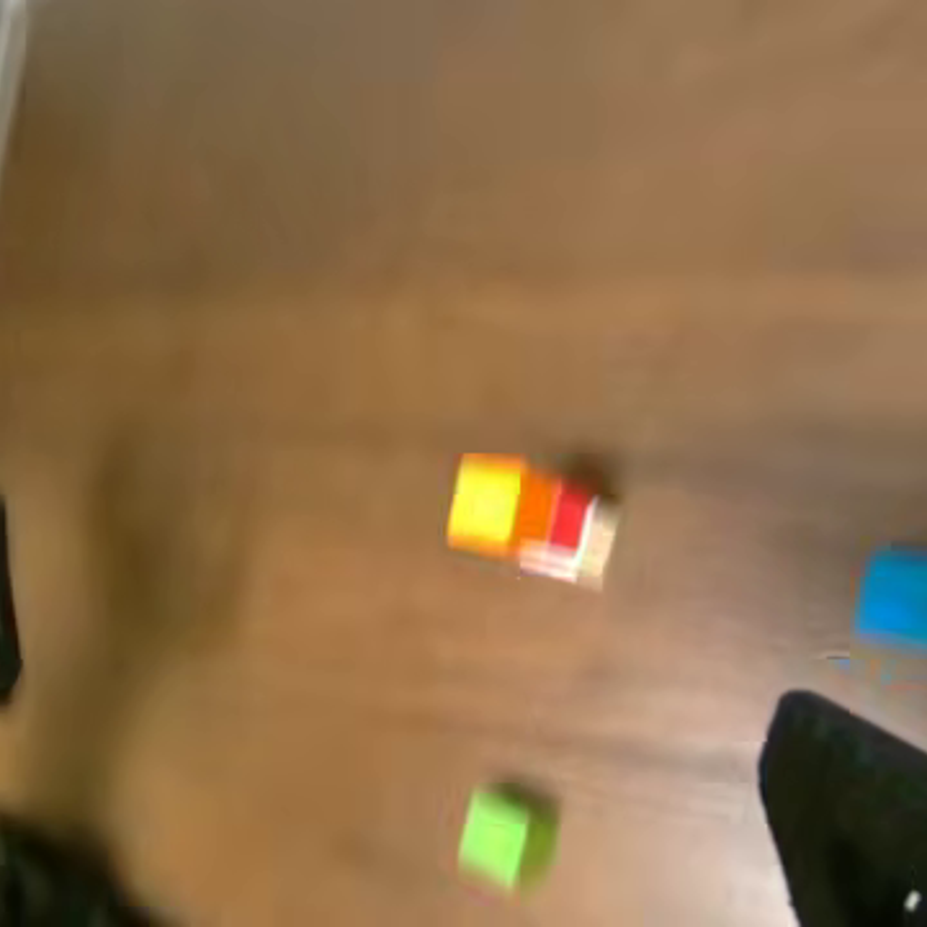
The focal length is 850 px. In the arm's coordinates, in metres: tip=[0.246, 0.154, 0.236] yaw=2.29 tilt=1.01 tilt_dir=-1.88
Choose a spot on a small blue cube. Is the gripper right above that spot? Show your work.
Small blue cube: at (915, 598)
Going straight down, the gripper lands at: (825, 753)
Offset right in the image ≈ 0.037 m
Offset up in the image ≈ 0.045 m
Image right, in the arm's axes = (cos(yaw), sin(yaw)) = (cos(2.29), sin(2.29)) = (-0.659, 0.752)
Image up, in the arm's axes = (-sin(yaw), cos(yaw)) = (-0.752, -0.659)
Move = offset right × image right + offset up × image up = 0.037 × (-0.659, 0.752) + 0.045 × (-0.752, -0.659) = (-0.058, -0.002) m
Target = tip + move = (0.246, 0.154) + (-0.058, -0.002) = (0.188, 0.152) m
Length of the move = √((-0.058)² + (-0.002)²) = 0.058 m
Lined up (within 0.02 m)? 0.058 ≥ 0.02, so no
